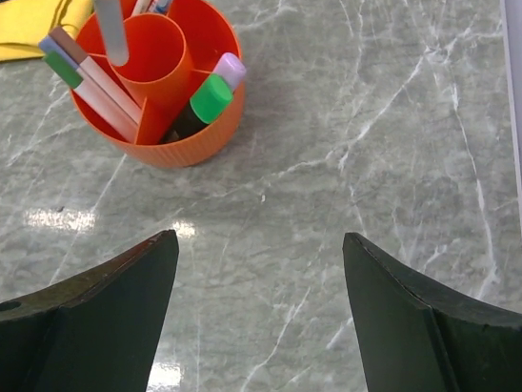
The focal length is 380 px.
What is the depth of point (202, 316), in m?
0.362
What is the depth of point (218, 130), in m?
0.327
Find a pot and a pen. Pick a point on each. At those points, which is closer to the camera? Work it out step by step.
Pot: at (164, 149), depth ~ 30.8 cm
Pen: at (110, 16), depth ~ 21.0 cm
Depths: 21.0 < 30.8
Closer to the camera: pen
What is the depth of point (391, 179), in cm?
38.7
